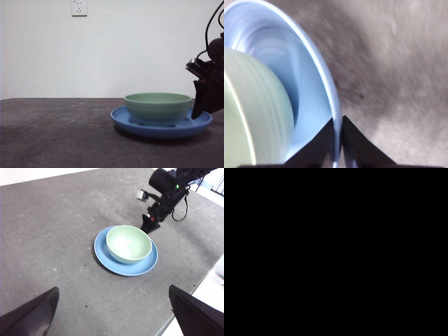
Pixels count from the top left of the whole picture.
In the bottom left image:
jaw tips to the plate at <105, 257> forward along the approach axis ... 34.1 centimetres
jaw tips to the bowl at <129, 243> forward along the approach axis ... 40.4 centimetres
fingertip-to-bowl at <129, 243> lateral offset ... Right by 4.8 centimetres
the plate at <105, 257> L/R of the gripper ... Left
